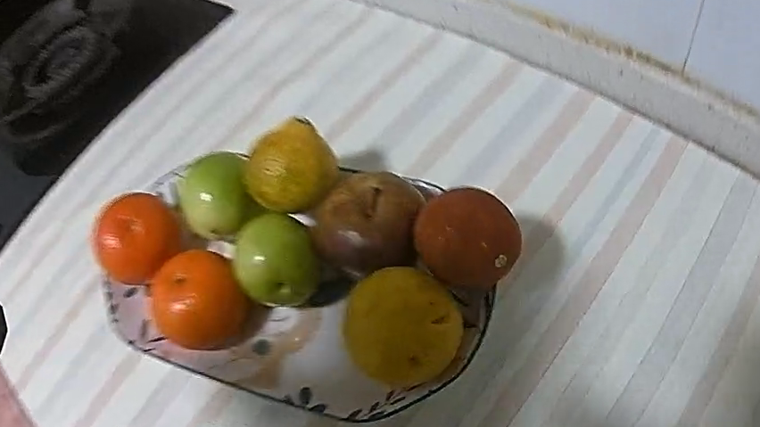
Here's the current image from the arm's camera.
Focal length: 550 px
Input: What depth does the camera see the lemon at <400, 317> at? Answer in centimetres. No need to be exact.
Output: Depth: 27 centimeters.
Input: How wide does the hand have to open to take the brown fruit at <464, 233>? Answer in centimetres. No need to be exact.
Output: About 6 centimeters across.
Input: What does the lemon at <400, 317> measure across? Answer in centimetres. No need to be exact.
Output: My estimate is 6 centimeters.
Input: Which has more distance from the camera: the patterned plate at <291, 357> or the brown fruit at <464, 233>?
Output: the patterned plate
